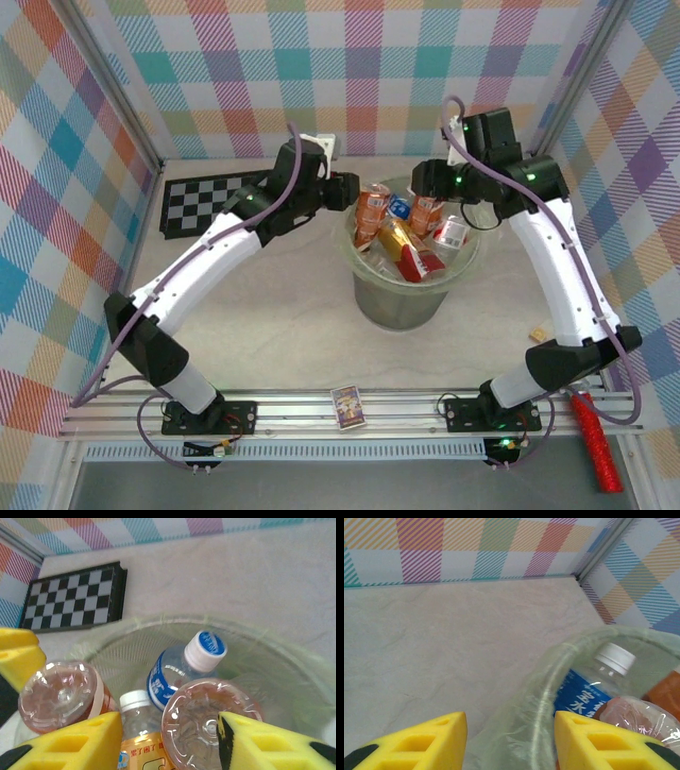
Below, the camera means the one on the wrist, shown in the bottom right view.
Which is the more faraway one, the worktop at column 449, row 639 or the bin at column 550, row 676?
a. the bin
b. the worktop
b
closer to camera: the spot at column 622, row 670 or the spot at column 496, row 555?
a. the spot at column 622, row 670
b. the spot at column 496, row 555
a
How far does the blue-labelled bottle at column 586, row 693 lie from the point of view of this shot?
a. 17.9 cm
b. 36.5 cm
a
